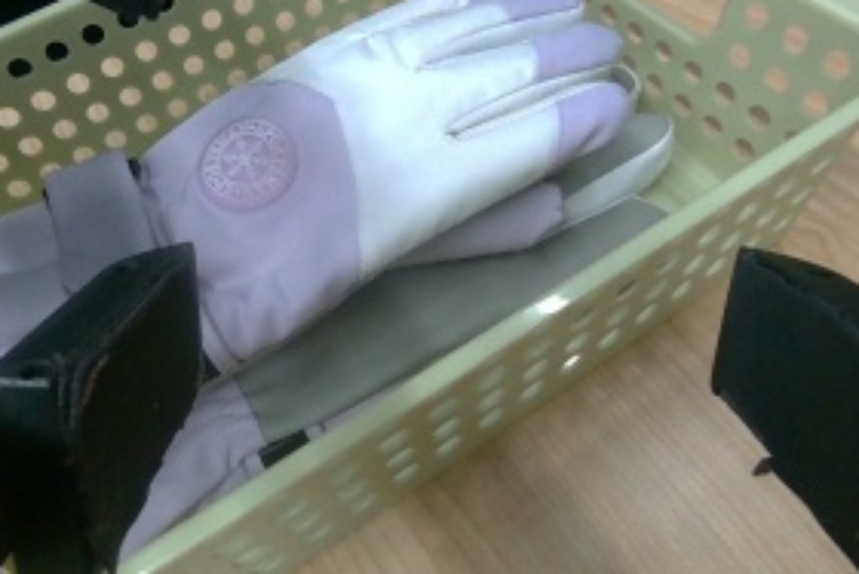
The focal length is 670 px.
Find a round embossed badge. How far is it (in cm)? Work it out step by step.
Location: (250, 158)
Edges: (200, 164), (296, 164)
Size in the image = 296 - 200 = 96 px
Physical size ~ 3.0 cm
Depth = focal length * physical size / size in the image = 670 * 3.0 / 96 = 20.9 cm
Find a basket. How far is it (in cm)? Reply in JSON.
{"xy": [78, 81], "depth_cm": 26.7}
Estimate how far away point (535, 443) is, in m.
0.21
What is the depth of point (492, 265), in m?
0.22
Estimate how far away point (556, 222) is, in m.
0.21
